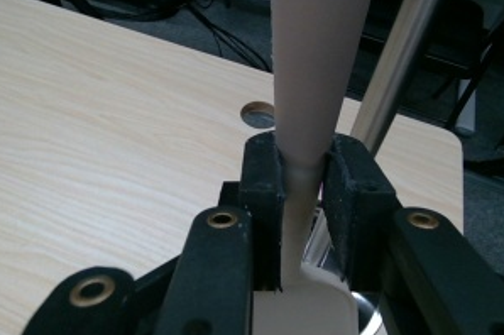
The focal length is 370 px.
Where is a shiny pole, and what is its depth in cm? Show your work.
Location: (406, 39)
Edge pixels: (389, 34), (418, 46)
Size in the image = sqrt((418 - 389)^2 + (46 - 34)^2) = 31 px
Real size ≈ 1.3 cm
Distance = focal length * real size / size in the image = 370 * 1.3 / 31 = 15.5 cm
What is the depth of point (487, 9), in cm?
129.4
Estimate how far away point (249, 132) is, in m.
0.453
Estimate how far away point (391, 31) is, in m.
0.159
